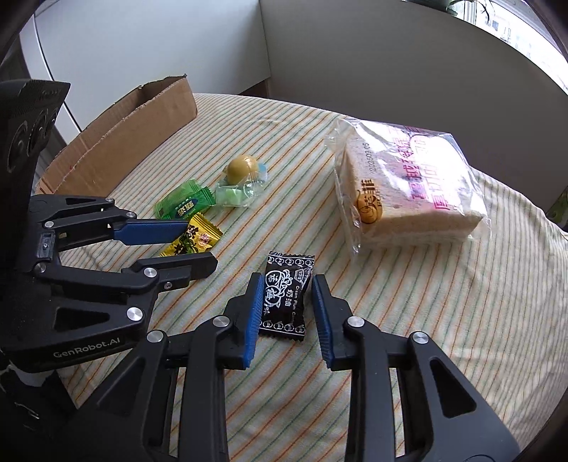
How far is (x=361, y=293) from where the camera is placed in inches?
4.71

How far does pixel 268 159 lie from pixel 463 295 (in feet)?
0.630

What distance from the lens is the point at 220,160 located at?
0.199 metres

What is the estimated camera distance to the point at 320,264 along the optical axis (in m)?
0.133

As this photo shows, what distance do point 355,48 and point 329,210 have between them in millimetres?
569

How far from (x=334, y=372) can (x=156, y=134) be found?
29.4 cm

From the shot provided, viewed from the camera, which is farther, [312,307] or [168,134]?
[168,134]

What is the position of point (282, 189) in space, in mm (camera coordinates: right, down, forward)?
(-2, -28, 170)

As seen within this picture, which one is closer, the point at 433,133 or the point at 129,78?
the point at 433,133

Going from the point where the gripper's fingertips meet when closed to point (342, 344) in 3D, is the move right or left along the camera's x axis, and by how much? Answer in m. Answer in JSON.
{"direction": "right", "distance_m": 0.020}

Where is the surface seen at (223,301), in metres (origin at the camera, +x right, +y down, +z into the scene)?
(-0.038, 0.047, 0.125)

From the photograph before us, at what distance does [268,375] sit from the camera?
9.8 centimetres

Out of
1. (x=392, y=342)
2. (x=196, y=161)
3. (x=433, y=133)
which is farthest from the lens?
(x=196, y=161)

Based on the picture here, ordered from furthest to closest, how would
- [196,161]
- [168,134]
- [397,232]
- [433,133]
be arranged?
[168,134], [196,161], [433,133], [397,232]

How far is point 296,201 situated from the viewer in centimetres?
16.2

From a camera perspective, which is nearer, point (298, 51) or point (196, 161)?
point (196, 161)

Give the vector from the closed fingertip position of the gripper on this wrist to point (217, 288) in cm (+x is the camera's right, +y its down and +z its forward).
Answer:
(-4.4, 0.4, 0.1)

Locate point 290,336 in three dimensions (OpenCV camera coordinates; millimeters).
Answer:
(3, 61, 108)

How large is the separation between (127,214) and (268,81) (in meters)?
0.765

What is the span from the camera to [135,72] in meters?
0.303

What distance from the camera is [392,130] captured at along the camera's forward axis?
0.134 m

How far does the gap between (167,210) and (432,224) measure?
0.646 feet

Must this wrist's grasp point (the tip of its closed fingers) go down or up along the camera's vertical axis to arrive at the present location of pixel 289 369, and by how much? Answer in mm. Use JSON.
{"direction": "down", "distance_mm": 41}

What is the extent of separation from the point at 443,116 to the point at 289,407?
2.220ft

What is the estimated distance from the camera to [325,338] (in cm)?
7.8

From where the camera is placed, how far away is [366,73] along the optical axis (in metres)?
0.477

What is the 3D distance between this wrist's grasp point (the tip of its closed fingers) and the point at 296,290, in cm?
1.3
